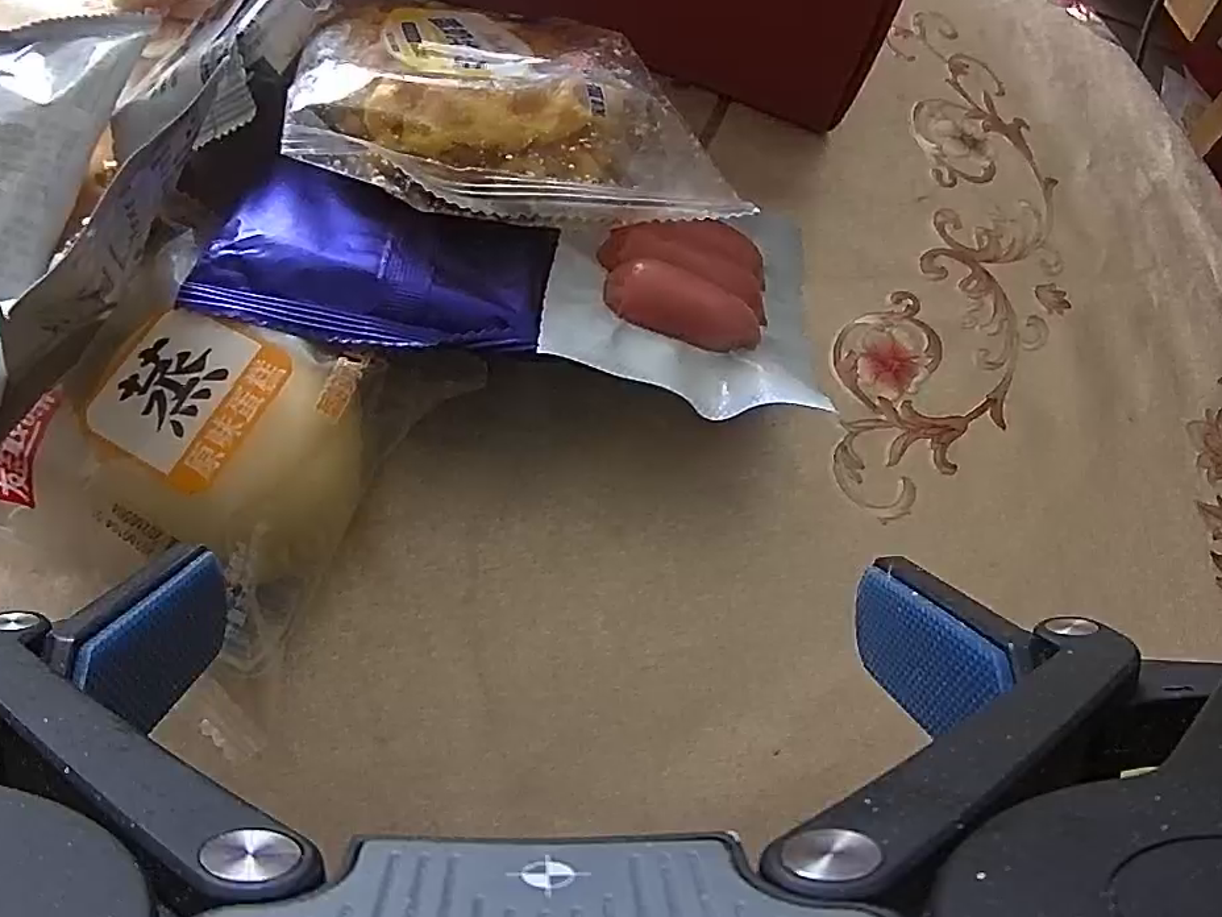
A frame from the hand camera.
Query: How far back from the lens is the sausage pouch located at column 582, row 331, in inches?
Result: Approximately 8.2 in
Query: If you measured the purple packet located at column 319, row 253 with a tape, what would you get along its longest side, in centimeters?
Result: Approximately 7.1 cm
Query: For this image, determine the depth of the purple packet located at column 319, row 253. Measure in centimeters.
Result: Approximately 19.9 cm
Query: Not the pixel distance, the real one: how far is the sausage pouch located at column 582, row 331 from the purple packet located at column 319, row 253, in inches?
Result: Approximately 2.3 in
